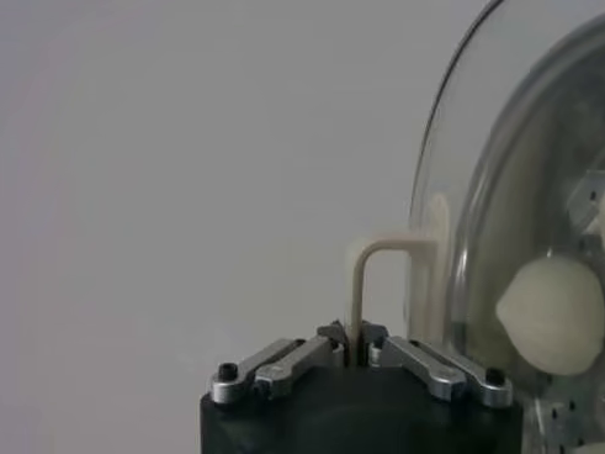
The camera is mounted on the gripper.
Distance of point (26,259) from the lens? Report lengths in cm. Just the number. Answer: 52.3
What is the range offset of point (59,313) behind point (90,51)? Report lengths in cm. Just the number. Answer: 8.0
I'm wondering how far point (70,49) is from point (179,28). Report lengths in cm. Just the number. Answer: 12.3
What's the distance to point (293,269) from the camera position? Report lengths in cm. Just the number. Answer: 49.1
